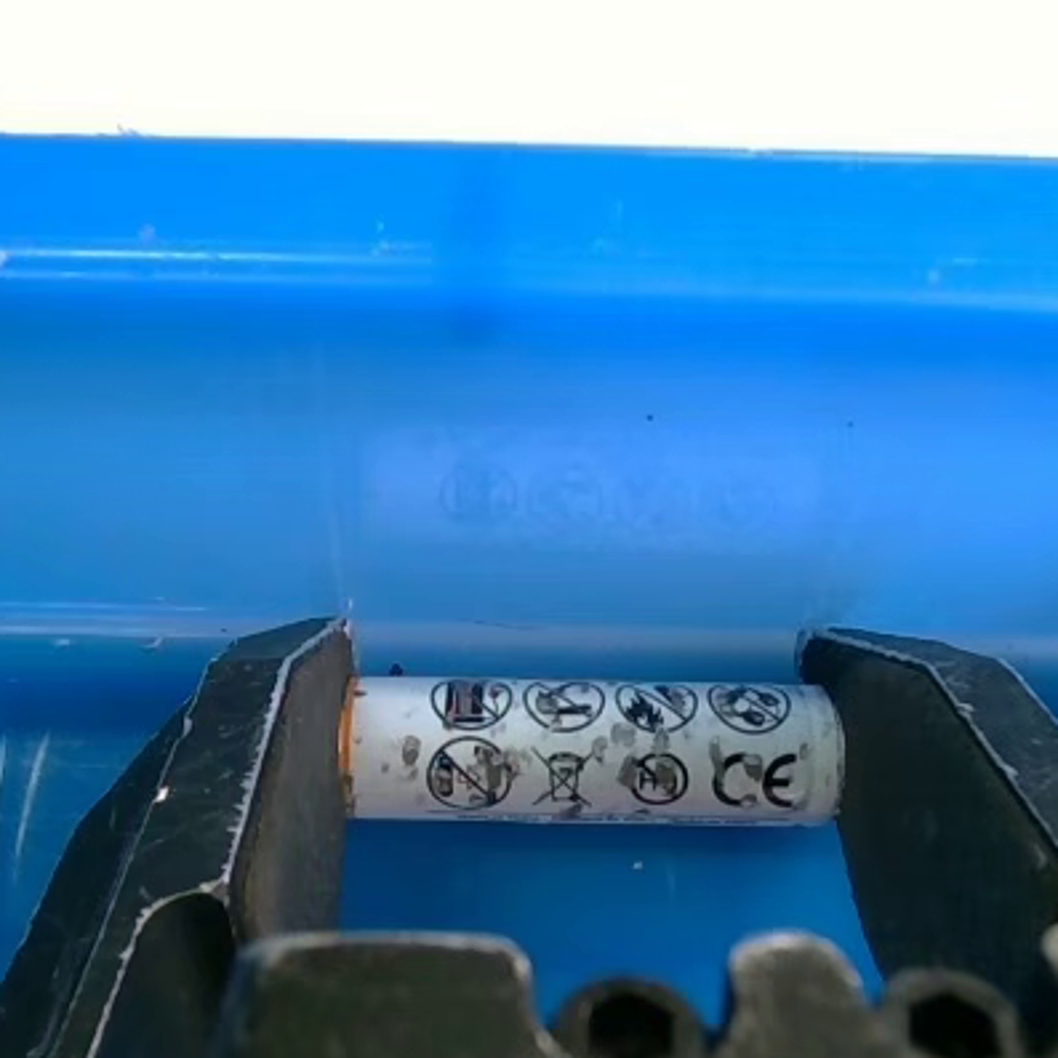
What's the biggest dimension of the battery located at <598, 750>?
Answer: approximately 4.4 cm
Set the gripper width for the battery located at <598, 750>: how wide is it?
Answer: approximately 1.3 cm
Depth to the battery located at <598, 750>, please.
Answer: approximately 9.4 cm
